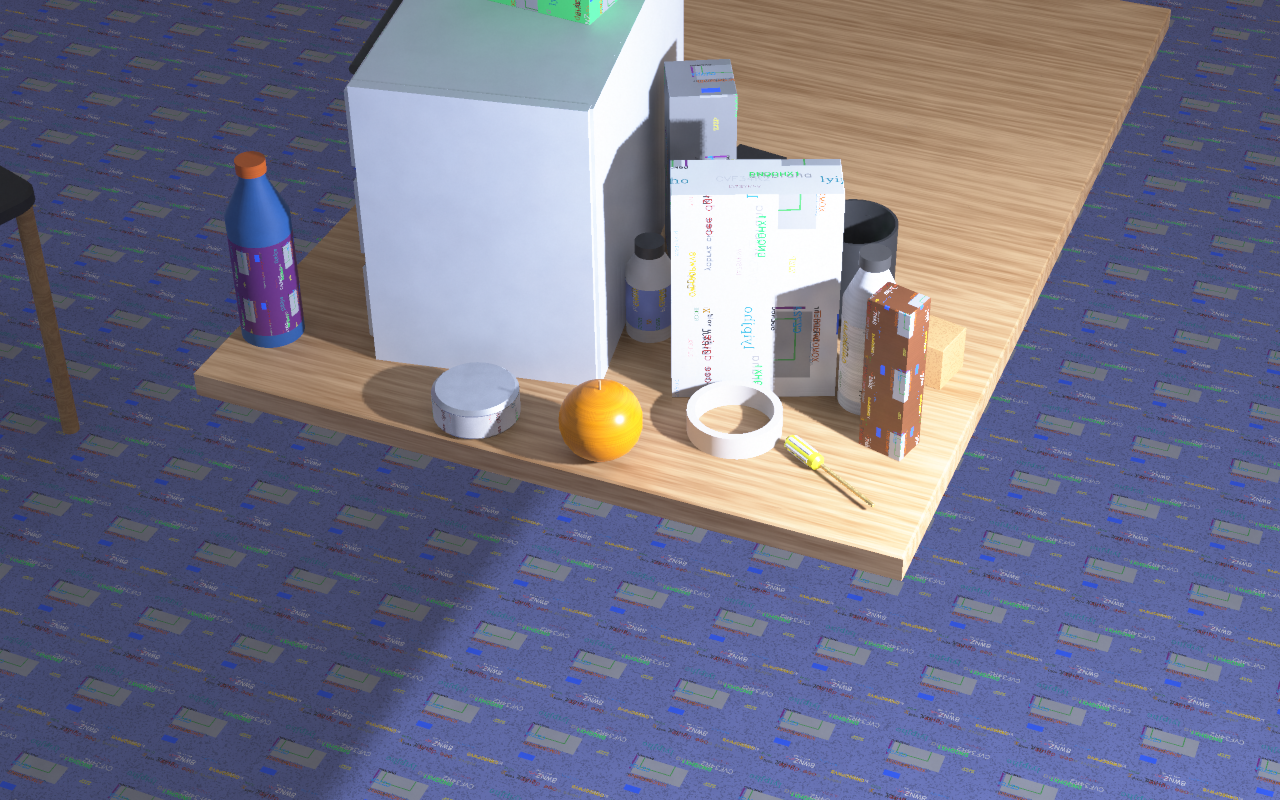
What's the depth to the screwdriver at (x=816, y=461) in m?
Answer:
About 2.07m from the camera.
If I'm looking through this camera, how far away is the spot at pixel (x=568, y=500) in m?
Answer:
I'd say 3.48m.
Depth estimate for the bottle at (x=263, y=257), please. (Unit: m)
Answer:
Estimated at 2.18m.
